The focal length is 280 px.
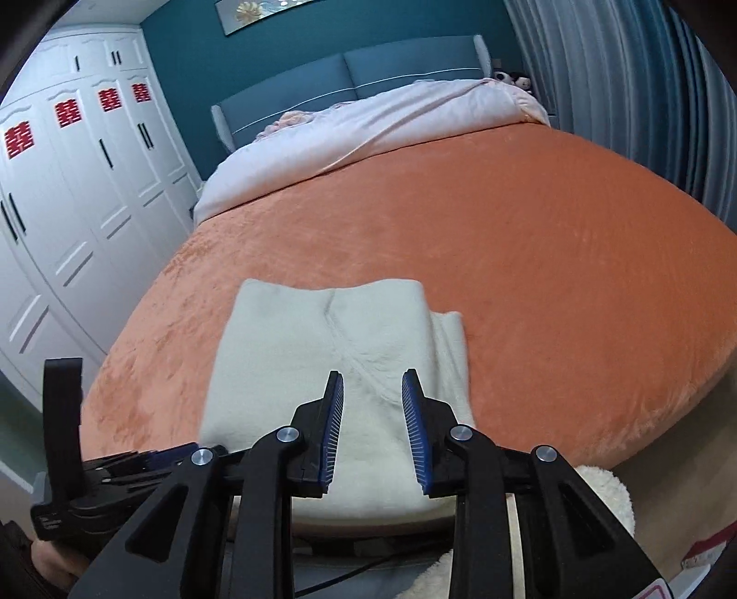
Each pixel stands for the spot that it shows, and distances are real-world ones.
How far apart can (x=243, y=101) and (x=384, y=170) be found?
1.512m

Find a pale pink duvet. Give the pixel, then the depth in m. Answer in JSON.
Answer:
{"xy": [369, 125], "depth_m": 0.991}

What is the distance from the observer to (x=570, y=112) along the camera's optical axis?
114.3 centimetres

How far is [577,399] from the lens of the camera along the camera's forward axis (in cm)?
21.0

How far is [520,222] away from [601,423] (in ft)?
1.214

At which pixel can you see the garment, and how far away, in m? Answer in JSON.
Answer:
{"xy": [295, 360], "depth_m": 0.249}

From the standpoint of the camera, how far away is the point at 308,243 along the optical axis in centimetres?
58.6

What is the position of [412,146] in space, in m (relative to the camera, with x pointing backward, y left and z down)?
(-1.022, -0.169, -0.671)

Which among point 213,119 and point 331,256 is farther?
point 213,119

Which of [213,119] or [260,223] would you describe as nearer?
[260,223]

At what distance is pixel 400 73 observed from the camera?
1.382 metres

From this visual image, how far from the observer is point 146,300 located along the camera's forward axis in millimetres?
685

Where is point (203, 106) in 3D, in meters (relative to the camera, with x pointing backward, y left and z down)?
(-1.485, 1.281, -1.564)

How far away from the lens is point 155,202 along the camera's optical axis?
1.429m

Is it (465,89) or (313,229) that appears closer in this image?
(313,229)

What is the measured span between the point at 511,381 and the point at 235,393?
0.847ft

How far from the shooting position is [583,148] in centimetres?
67.8

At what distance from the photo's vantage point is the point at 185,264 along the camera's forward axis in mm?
772

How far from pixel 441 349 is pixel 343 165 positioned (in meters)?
1.001
